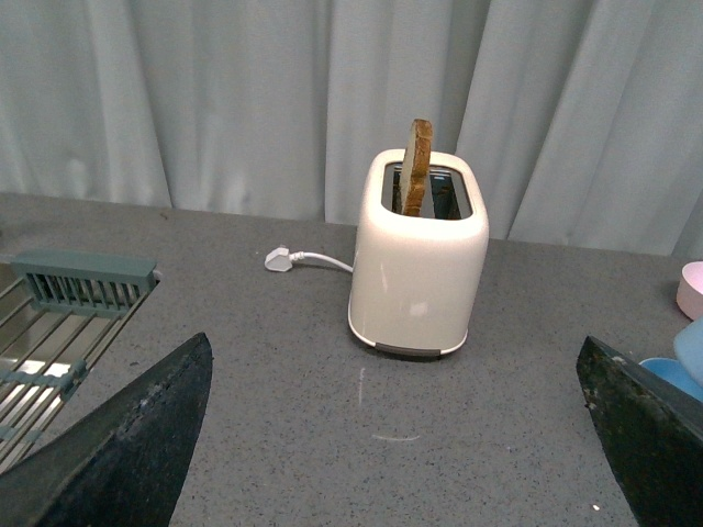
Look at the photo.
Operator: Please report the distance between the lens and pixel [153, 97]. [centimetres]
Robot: 66.4
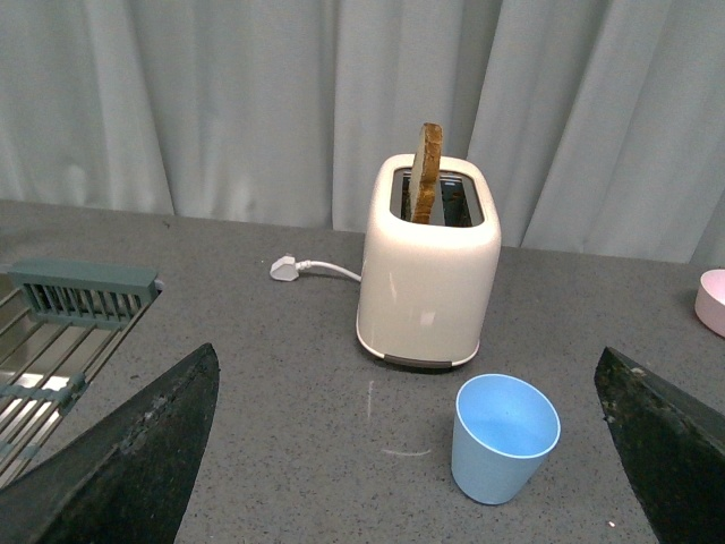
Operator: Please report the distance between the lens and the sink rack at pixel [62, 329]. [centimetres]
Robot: 57.4
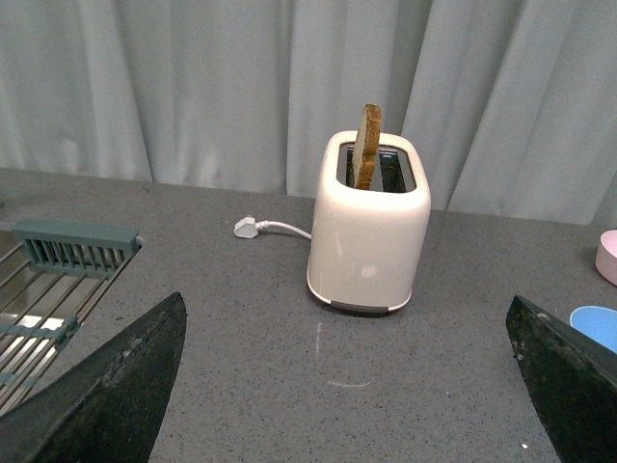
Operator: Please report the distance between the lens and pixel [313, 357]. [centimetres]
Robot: 43.1
